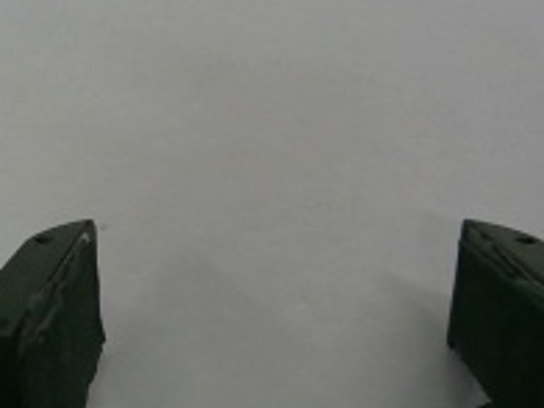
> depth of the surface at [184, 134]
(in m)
0.133 meters
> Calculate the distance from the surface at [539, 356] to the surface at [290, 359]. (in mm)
46 millimeters
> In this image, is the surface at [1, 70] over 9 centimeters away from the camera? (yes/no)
yes
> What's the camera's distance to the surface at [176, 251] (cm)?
11.9 centimeters
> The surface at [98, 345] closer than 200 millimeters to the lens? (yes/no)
yes
